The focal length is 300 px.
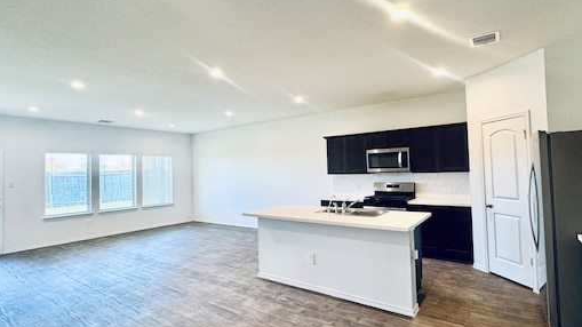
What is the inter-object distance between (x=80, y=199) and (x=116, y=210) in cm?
81

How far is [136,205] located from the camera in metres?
7.82

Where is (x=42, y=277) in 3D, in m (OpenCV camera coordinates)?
(-3.63, 1.66, 4.32)

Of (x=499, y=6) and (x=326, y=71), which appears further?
(x=326, y=71)

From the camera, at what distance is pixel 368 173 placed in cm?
559

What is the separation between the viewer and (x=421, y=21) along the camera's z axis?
2.49m

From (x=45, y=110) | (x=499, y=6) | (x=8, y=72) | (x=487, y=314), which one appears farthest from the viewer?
(x=45, y=110)

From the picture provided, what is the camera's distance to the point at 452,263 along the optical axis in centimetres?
441

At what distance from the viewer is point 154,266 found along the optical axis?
464 centimetres

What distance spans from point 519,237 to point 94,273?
19.0 feet

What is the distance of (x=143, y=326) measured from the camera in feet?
9.36

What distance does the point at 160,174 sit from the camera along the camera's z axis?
8525mm

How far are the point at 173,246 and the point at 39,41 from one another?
4266 mm

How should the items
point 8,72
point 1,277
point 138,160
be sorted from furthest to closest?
point 138,160, point 1,277, point 8,72

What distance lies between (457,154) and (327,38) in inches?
123

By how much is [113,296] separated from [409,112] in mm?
5290

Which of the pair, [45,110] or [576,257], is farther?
[45,110]

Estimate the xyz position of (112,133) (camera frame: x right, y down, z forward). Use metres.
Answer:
(-4.48, -0.76, 7.42)

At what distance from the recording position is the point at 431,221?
4629mm

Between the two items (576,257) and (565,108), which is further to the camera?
(565,108)

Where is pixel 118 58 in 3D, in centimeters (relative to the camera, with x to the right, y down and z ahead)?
(-184, -112, 315)

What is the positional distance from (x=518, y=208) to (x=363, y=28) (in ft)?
9.41

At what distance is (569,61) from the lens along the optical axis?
3054 millimetres
